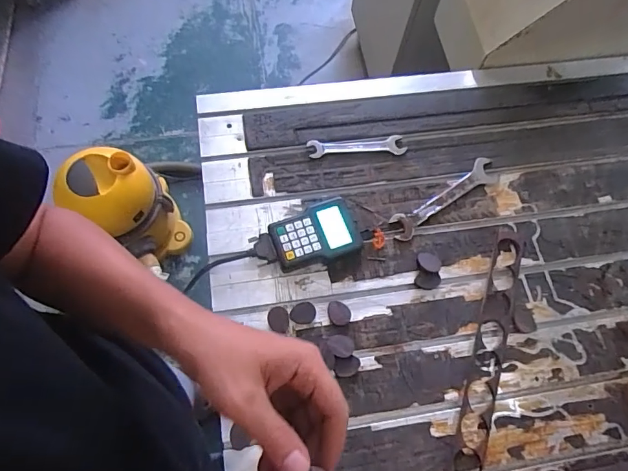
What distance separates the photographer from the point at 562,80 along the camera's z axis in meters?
0.958

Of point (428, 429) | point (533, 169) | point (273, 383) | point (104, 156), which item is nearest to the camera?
point (273, 383)

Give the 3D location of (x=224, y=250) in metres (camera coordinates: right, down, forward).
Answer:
(-0.158, 0.026, 0.777)

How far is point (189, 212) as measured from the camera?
1576mm

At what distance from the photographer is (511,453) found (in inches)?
26.84

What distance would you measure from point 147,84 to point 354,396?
1.592m

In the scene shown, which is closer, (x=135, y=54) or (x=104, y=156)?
(x=104, y=156)

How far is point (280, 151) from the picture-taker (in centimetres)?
85.7

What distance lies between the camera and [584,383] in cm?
72.5

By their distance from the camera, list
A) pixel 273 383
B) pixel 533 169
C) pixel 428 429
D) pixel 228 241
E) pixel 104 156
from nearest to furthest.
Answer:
1. pixel 273 383
2. pixel 428 429
3. pixel 228 241
4. pixel 533 169
5. pixel 104 156

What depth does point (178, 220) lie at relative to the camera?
5.095 feet

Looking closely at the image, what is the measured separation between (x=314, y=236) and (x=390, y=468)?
382mm

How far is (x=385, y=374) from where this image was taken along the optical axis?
709mm

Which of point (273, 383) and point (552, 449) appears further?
point (552, 449)

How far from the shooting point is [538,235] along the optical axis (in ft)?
2.691

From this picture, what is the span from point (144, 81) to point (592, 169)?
1.626m

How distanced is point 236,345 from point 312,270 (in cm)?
48.3

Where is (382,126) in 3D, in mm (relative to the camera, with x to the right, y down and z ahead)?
(138, -220, 886)

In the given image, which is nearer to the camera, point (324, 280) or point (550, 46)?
point (324, 280)

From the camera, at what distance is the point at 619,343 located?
2.474 ft

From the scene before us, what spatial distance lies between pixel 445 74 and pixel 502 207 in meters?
0.320

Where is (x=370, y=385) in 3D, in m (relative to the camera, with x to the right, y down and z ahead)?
(0.091, 0.240, 0.703)

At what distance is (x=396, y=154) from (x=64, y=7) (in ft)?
6.128
